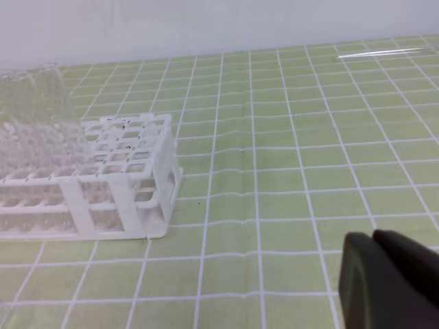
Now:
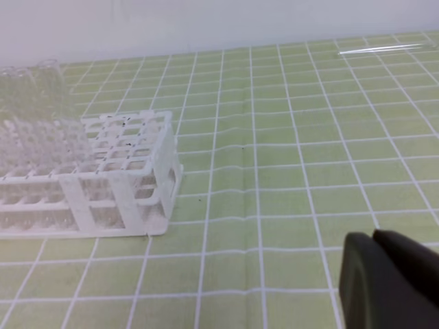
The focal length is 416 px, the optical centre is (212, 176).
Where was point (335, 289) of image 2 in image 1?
[334, 292]
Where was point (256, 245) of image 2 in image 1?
[255, 248]
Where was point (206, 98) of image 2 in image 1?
[205, 101]
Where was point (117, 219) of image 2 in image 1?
[117, 222]
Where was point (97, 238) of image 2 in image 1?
[96, 241]
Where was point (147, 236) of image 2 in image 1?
[146, 239]
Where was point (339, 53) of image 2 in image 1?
[338, 57]
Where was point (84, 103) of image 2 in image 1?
[83, 106]
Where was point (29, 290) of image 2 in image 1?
[28, 293]
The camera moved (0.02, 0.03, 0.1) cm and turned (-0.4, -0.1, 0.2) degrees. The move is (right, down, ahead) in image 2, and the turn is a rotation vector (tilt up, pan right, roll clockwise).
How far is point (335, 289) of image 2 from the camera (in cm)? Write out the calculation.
In image 1: (334, 292)
Lens distortion: small
Without the rotation = (334, 292) rotated by (0.4, 0.1, -0.2) degrees = (335, 289)
Shift in x = 335 - 335 = 0 px, too small to triangulate
Estimated depth ≈ 28.5 cm
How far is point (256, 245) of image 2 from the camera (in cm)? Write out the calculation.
In image 1: (255, 248)
Lens distortion: small
Without the rotation = (255, 248) rotated by (0.4, 0.1, -0.2) degrees = (256, 245)
Shift in x = 256 - 256 = 0 px, too small to triangulate
Estimated depth ≈ 32.8 cm
